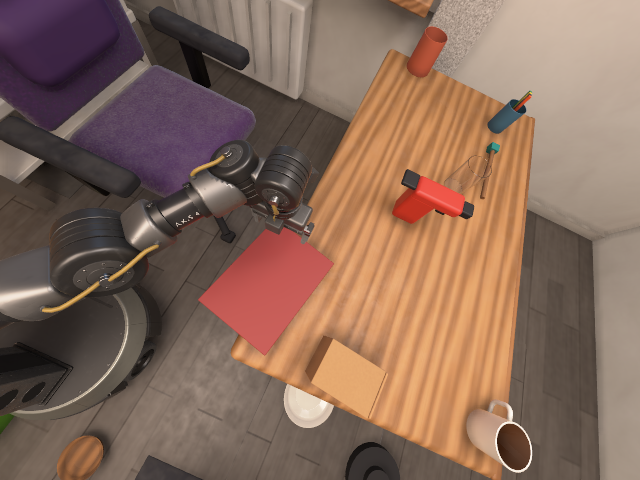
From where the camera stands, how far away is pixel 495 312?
2.457 feet

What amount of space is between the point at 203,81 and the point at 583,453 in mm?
2878

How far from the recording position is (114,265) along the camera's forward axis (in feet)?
1.022

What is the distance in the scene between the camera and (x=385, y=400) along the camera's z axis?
612mm

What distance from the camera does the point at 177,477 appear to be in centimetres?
101.9

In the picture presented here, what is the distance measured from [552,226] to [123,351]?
9.455ft

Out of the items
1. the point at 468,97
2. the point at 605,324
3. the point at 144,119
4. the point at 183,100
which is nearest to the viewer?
the point at 144,119

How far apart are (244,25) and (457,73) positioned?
4.314 ft

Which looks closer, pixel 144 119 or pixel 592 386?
pixel 144 119

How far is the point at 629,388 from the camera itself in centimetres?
137.0

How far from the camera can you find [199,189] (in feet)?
1.104

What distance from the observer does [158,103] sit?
94.7cm

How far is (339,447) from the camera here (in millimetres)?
1161

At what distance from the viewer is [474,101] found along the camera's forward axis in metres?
1.076

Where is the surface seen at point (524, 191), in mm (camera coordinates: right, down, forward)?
(831, -197, 945)

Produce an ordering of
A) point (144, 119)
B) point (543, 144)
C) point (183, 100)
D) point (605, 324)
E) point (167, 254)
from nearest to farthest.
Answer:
point (144, 119) < point (183, 100) < point (167, 254) < point (543, 144) < point (605, 324)

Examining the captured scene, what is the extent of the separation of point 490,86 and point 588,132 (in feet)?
2.006

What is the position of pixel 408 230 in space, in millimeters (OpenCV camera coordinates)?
(301, -32, 792)

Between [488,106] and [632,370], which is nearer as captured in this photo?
[488,106]

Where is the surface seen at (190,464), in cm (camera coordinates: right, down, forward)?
(-58.2, 100.9, 104.6)

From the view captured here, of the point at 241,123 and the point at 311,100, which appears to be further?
the point at 311,100

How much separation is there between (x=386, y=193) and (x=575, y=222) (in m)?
2.032

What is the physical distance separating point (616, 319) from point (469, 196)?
1712 millimetres
